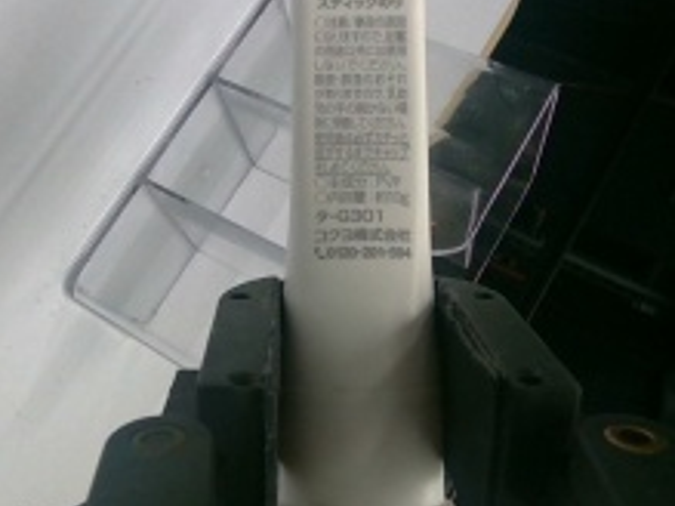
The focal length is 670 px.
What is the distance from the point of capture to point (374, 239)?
0.086 m

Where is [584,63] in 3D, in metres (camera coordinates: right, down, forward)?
(0.836, -0.643, 2.385)

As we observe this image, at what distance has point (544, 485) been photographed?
66 mm

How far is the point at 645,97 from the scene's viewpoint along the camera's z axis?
2298mm

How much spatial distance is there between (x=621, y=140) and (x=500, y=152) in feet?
7.645

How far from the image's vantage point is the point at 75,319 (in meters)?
0.214

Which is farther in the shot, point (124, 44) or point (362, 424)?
point (124, 44)

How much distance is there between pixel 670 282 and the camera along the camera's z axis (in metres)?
2.258

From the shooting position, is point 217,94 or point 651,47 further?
point 651,47

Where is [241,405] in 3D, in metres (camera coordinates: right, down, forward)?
(-0.010, 0.015, 0.066)

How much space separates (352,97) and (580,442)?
51 mm

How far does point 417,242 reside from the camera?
8.6 cm

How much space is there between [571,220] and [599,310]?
333mm

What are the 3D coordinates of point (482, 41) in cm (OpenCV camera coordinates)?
(10.3, -15.1, 49.9)

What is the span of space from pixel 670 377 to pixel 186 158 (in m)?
2.528

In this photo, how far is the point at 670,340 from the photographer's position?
2.322 m

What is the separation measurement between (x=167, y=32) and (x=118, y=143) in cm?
3.5

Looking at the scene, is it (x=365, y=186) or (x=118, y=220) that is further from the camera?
(x=118, y=220)

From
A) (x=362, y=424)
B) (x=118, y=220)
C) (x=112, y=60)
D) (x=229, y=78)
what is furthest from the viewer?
(x=229, y=78)

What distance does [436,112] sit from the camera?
206 mm

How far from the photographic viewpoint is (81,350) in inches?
8.86

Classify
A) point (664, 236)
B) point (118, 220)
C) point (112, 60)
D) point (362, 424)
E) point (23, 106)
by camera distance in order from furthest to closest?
point (664, 236) > point (118, 220) > point (112, 60) > point (23, 106) > point (362, 424)

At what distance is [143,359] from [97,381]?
26 millimetres
